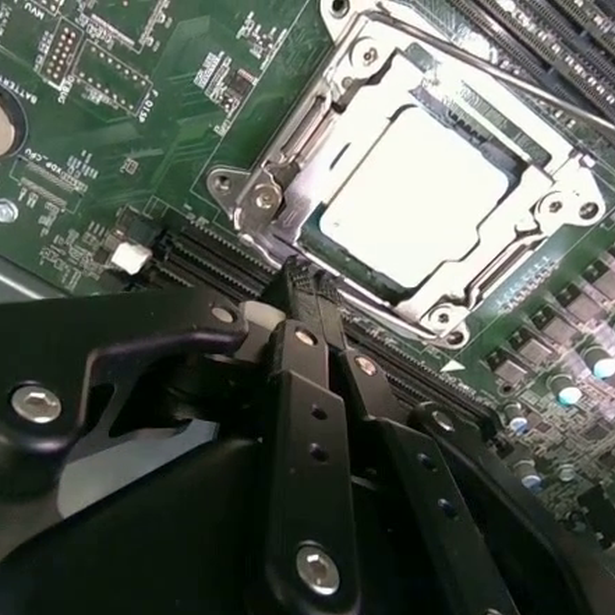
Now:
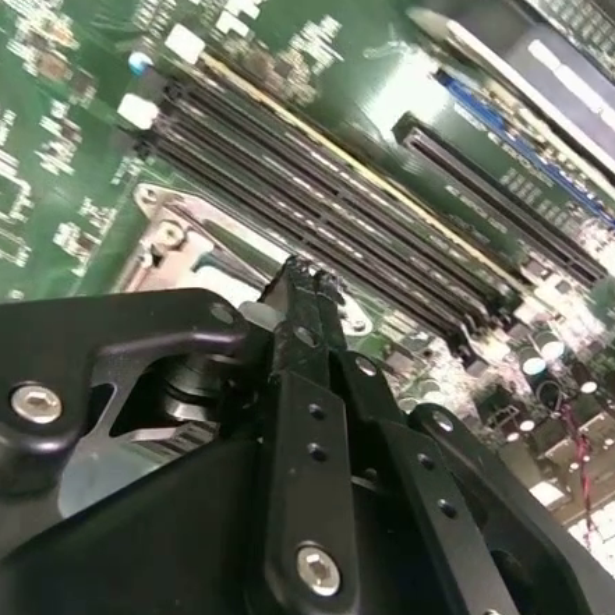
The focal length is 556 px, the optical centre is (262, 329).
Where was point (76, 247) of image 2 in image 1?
[222, 90]
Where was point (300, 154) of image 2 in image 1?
out of view
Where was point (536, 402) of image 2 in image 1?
out of view
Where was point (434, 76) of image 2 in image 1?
out of view
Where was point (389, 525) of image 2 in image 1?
on the gripper
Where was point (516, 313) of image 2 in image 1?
out of view
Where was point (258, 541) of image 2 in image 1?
on the gripper
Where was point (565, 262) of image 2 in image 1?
out of view
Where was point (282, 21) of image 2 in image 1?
out of view
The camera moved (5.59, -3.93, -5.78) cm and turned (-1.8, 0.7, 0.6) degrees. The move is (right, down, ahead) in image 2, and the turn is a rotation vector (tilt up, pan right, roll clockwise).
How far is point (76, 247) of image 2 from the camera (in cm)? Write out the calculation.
Same point in image 1: (222, 90)
Lens distortion: small
With the camera's turn undone = (222, 90) rotated by (1.8, -0.7, -0.6) degrees = (212, 69)
Parallax in y = 69 − 247 = -178 px
Pixels from centre = 69 − 329 = -260 px
Depth = (focal length × move down − pixels from centre × move ahead) ÷ parallax = (556 × (-3.93) − (-260) × (-5.78)) ÷ (-178) = (-2185.08 − 1502.8) ÷ (-178) = -3687.88 ÷ (-178) = 20.7 cm
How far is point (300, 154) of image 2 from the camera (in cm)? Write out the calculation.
Same point in image 1: out of view, so can't triangulate
Estimated depth ≈ 18.0 cm
